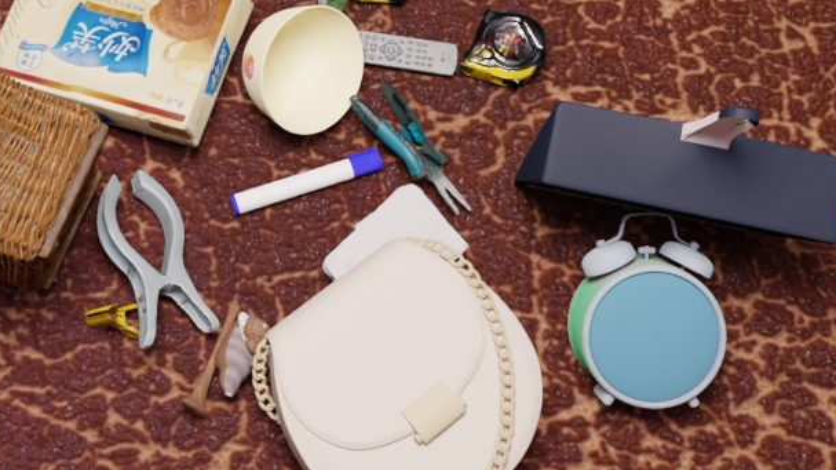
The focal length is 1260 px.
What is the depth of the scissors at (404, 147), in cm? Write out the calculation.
Edge pixels: (381, 91), (472, 208)
Real size across the line of sight ≈ 13.7 cm
Size in the image = √((472 − 381)² + (208 − 91)²) = 148 px
Depth = focal length × real size / size in the image = 1260 × 13.7 / 148 = 116.6 cm
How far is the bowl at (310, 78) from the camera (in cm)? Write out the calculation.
Edge pixels: (302, 6), (302, 135)
Real size across the line of sight ≈ 12.0 cm
Size in the image = 135 − 6 = 129 px
Depth = focal length × real size / size in the image = 1260 × 12.0 / 129 = 117.2 cm
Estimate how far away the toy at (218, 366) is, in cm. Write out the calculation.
Edge pixels: (252, 313), (201, 417)
Real size across the line of sight ≈ 10.0 cm
Size in the image = √((252 − 201)² + (417 − 313)²) = 116 px
Depth = focal length × real size / size in the image = 1260 × 10.0 / 116 = 108.6 cm
